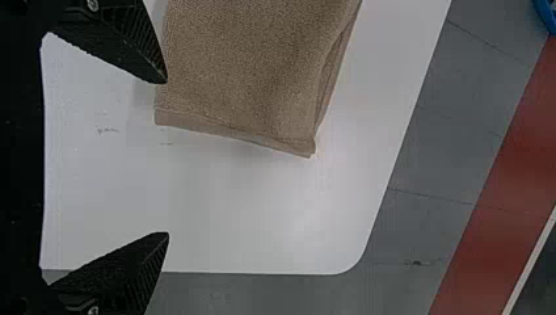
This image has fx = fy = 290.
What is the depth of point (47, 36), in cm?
21.3
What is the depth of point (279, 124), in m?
0.28
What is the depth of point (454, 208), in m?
1.64
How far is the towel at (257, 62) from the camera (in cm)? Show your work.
True size ≈ 16.3 cm
Edges: (162, 41), (334, 79)
Size in the image = √((334 − 162)² + (79 − 41)²) = 176 px
Distance = focal length × true size / size in the image = 290 × 16.3 / 176 = 26.9 cm
